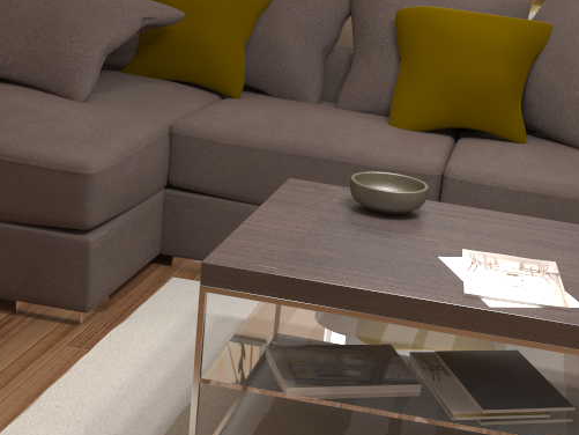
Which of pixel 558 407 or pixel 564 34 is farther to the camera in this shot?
pixel 564 34

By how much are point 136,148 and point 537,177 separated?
53.9 inches

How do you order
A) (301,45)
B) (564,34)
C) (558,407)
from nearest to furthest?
(558,407) → (564,34) → (301,45)

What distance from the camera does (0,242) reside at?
3.28m

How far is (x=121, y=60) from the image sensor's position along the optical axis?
446cm

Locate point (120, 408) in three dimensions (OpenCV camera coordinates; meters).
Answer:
(-0.45, 0.51, 2.78)

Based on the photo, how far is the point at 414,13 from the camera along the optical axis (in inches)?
162

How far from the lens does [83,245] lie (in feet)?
10.6

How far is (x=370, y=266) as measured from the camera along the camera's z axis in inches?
94.6

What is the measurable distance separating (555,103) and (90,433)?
2.28 m

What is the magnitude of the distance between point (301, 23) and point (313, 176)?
1.06m

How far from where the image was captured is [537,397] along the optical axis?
7.94 feet

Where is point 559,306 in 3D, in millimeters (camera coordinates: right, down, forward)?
(605, 197, 2244)

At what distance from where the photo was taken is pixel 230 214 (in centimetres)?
378

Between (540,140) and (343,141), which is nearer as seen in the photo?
(343,141)

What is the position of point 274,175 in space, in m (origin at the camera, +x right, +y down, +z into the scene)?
(-0.05, -0.15, 3.69)

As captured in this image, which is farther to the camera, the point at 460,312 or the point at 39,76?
the point at 39,76

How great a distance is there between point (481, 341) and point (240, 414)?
2.26 feet

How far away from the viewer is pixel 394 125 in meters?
4.02

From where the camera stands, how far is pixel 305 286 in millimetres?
2280

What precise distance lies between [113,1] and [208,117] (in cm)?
58

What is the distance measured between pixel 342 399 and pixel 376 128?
173cm

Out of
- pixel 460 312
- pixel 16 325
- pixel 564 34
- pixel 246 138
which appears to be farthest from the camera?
pixel 564 34
